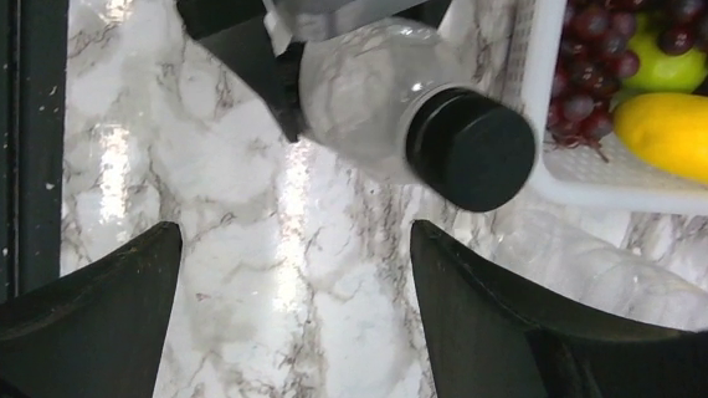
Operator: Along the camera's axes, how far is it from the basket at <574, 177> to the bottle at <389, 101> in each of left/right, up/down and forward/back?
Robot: 144 mm to the left, 27 mm up, 161 mm back.
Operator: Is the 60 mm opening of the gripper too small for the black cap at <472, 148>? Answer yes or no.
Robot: No.
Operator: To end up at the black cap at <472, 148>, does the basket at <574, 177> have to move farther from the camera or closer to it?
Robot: Closer.
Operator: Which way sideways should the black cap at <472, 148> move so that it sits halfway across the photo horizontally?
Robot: Left.
